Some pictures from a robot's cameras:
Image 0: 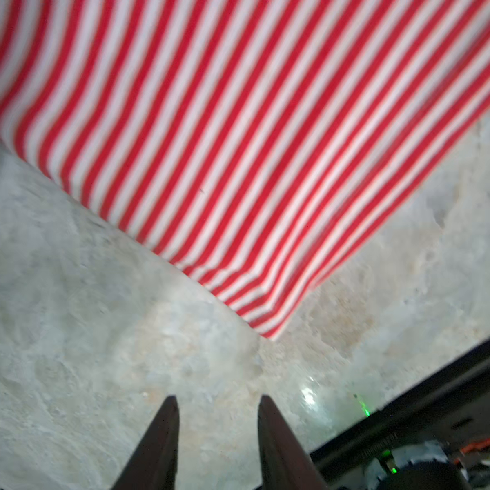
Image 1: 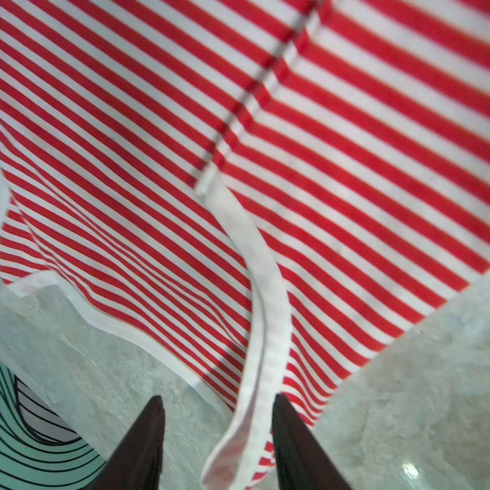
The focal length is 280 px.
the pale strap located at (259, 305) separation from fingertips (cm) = 6.3
